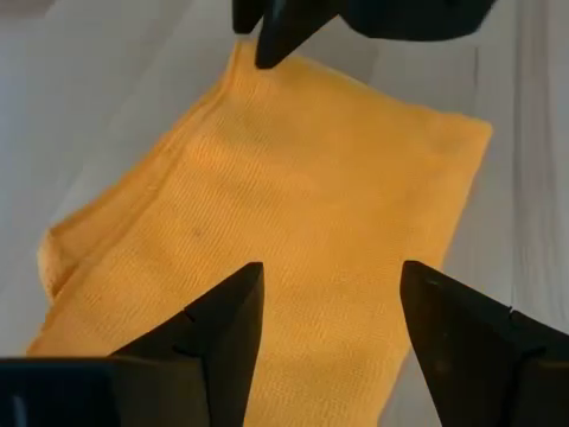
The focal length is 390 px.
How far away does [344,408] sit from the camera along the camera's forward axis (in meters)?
0.159

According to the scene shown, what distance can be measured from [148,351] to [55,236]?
6.32 inches

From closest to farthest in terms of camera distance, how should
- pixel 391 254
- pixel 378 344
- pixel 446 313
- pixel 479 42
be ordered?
1. pixel 446 313
2. pixel 378 344
3. pixel 391 254
4. pixel 479 42

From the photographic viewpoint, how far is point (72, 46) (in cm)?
26.5

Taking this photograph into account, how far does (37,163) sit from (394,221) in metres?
0.200

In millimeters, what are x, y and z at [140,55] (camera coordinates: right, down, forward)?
(-97, -107, 263)

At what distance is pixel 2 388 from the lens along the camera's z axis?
0.035 m

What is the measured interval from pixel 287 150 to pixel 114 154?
99 millimetres

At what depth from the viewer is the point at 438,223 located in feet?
0.662

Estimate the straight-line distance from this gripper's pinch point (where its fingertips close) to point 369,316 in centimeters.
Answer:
7.9

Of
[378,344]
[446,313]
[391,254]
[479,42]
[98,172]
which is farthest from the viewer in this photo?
[479,42]

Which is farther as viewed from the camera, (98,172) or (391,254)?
(98,172)

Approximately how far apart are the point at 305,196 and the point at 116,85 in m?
0.146

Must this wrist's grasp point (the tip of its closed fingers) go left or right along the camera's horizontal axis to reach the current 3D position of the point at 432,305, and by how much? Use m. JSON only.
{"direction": "right", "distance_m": 0.019}

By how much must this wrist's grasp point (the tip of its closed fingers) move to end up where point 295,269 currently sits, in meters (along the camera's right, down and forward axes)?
(-0.008, 0.007, 0.076)

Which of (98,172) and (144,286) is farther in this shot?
(98,172)

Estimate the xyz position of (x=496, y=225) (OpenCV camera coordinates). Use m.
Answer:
(0.116, 0.007, 0.205)

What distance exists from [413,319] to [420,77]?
0.213 m

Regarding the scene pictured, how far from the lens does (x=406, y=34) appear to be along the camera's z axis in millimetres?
132

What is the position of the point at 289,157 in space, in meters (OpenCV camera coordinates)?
(0.003, -0.031, 0.213)

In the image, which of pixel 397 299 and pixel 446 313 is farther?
pixel 397 299

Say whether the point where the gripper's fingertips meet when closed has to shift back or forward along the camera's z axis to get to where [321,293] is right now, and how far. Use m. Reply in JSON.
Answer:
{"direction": "forward", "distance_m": 0.072}

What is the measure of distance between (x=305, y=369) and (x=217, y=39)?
22.5 cm

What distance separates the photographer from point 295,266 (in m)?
0.186

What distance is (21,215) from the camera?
202 millimetres

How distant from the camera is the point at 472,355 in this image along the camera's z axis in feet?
0.223

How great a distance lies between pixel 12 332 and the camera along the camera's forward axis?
0.173 meters
